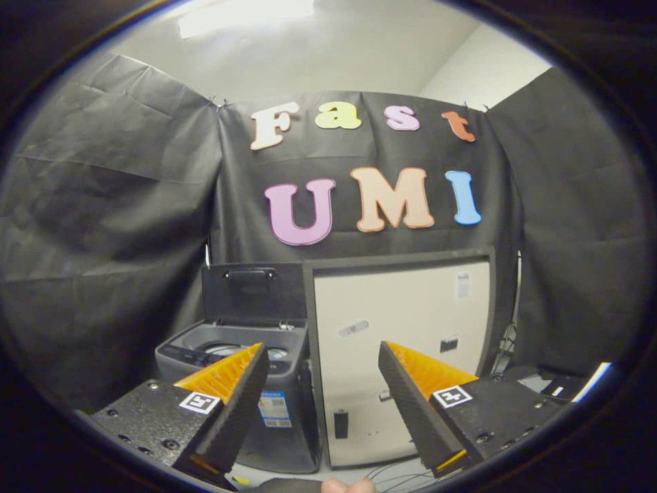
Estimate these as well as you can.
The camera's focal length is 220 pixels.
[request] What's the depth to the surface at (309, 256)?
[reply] Approximately 0.872 m
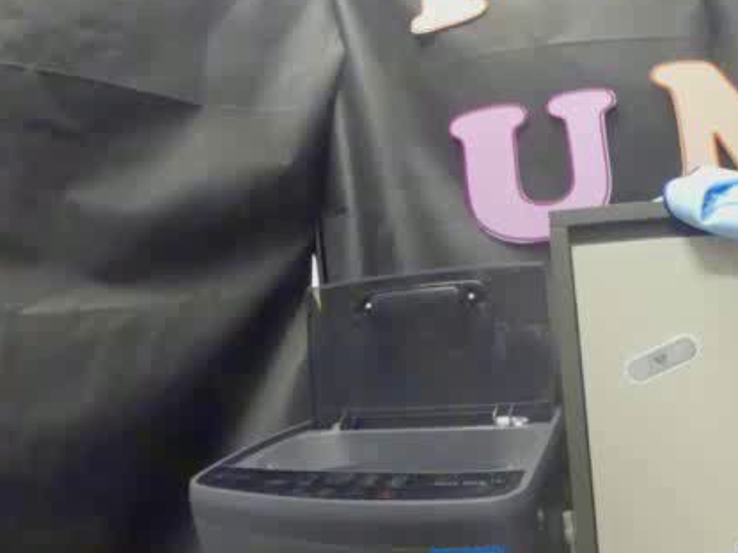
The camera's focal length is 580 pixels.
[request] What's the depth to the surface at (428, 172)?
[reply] Approximately 1.045 m
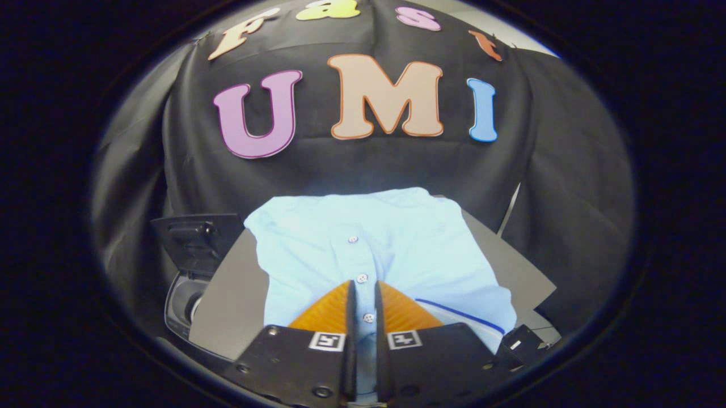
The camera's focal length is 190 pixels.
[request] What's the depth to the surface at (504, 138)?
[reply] Approximately 0.492 m
